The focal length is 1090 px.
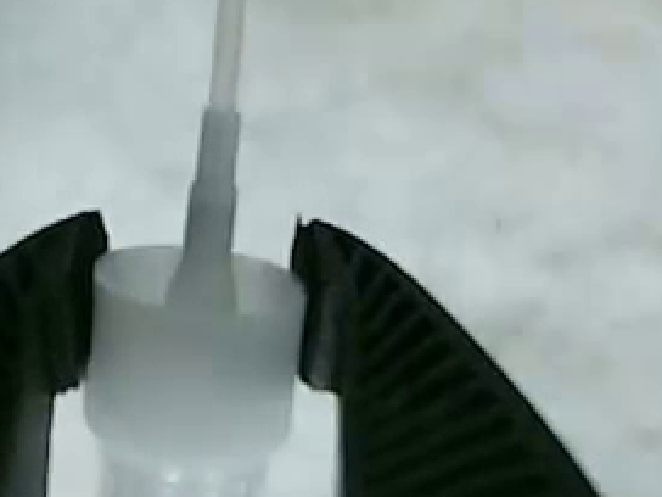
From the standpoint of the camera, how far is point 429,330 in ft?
0.390

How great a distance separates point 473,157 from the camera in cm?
20.4

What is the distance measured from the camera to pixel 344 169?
0.199 metres

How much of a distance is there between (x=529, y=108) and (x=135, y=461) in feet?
0.352

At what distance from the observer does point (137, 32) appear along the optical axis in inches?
7.11

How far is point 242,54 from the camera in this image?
0.186 meters

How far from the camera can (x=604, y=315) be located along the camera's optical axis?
22.6cm

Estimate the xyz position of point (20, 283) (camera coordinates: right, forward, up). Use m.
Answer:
(-0.035, 0.121, -0.004)

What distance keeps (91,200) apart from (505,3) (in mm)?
81

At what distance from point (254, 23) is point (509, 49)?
4.6 cm

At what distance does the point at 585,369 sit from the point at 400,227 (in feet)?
0.173

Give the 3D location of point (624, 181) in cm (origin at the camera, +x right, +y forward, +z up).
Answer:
(5.5, 21.4, 1.3)

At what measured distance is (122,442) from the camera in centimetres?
12.7

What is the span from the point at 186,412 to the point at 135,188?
7.7cm

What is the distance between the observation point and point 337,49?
18.9cm

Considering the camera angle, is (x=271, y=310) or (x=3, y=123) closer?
(x=271, y=310)

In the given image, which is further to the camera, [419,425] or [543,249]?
[543,249]

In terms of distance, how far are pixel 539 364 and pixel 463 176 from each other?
0.150ft

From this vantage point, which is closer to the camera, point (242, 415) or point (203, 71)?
point (242, 415)

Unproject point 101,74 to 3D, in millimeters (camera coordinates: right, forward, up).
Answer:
(-39, 182, 29)

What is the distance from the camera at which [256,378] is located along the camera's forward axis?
12.7 centimetres
